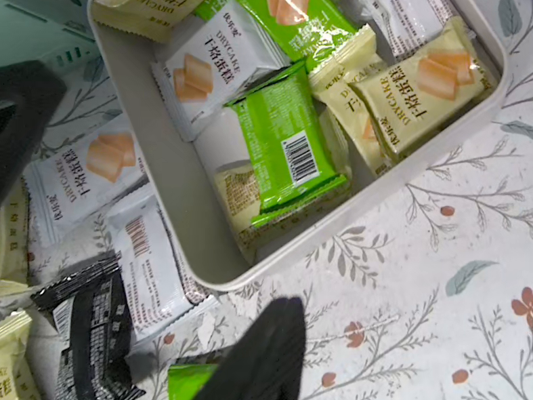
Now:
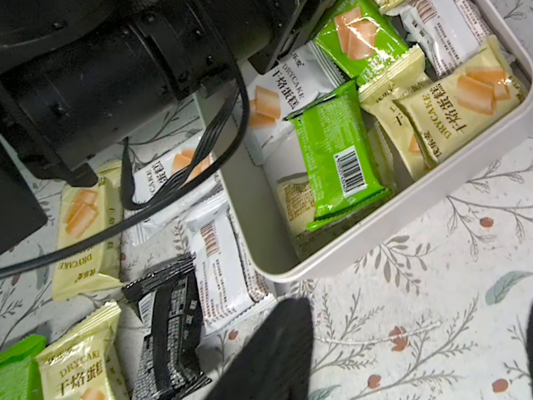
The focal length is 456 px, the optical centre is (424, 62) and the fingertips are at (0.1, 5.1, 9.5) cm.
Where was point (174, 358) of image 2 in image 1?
[99, 373]
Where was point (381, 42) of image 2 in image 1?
[315, 8]
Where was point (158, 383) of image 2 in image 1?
out of view
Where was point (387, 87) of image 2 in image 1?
[337, 71]
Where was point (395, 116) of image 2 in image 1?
[347, 101]
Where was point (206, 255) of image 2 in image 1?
[134, 255]
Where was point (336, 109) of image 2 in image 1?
[283, 92]
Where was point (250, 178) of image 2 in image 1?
[181, 164]
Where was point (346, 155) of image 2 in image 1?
[295, 141]
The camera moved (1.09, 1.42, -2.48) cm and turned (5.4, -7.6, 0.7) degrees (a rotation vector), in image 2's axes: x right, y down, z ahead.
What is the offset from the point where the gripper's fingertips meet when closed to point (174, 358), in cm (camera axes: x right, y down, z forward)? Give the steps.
In image 1: (99, 373)
Lens distortion: small
With the camera's turn undone = (99, 373) rotated by (-5.4, 7.6, -0.7) degrees = (168, 414)
Parallax in y = 414 - 358 = 56 px
Pixels from centre = 414 - 62 = 352 px
Depth = (focal length * move down - pixels from centre * move ahead) / parallax = (456 * 1.42 - 352 * (-2.48)) / 56 = (647.52 - (-872.96)) / 56 = 1520.48 / 56 = 27.2 cm
Right of the camera ~ -14.9 cm
Down from the camera ~ 16.5 cm
Offset = (right, down, depth) - fingertips = (-14.9, 16.5, 27.2) - (0.1, 5.1, 9.5) = (-15.0, 11.4, 17.7) cm
Between the fingers? no
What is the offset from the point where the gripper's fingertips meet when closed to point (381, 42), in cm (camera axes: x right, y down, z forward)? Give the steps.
In image 1: (315, 8)
Lens distortion: small, but non-square pixels can throw off triangulation
Depth by eye ~ 30.5 cm
Right of the camera ~ -2.8 cm
Down from the camera ~ -1.2 cm
Offset = (right, down, depth) - fingertips = (-2.8, -1.2, 30.5) - (0.1, 5.1, 9.5) = (-2.9, -6.3, 21.0) cm
Between the fingers? no
